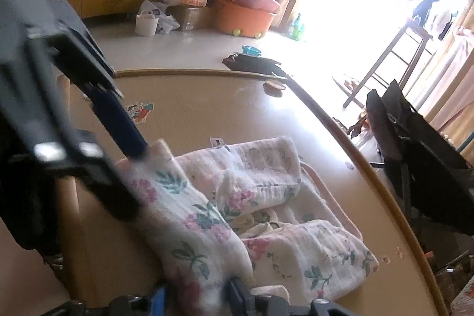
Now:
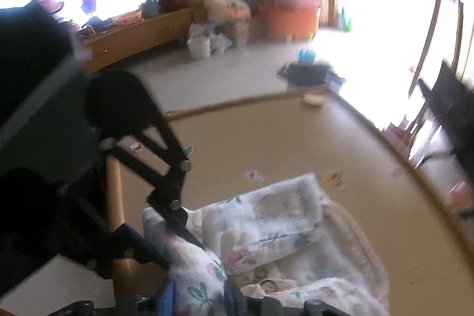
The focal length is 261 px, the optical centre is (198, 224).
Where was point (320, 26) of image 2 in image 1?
[270, 28]
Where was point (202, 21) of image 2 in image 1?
[156, 0]
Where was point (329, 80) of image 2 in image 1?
[274, 76]
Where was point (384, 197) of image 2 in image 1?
[339, 179]
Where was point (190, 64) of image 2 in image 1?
[132, 38]
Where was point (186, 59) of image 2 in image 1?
[129, 33]
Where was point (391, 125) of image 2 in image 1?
hidden
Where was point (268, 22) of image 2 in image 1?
[221, 13]
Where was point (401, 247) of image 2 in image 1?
[356, 223]
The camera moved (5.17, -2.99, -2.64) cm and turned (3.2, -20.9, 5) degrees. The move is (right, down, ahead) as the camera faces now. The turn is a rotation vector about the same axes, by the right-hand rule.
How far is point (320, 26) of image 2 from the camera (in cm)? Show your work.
Same point in image 1: (270, 28)
Lens distortion: too large to triangulate
Depth by eye ≈ 190.0 cm
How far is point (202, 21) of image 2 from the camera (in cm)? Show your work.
Same point in image 1: (156, 0)
Lens distortion: too large to triangulate
Depth by eye ≈ 154.8 cm
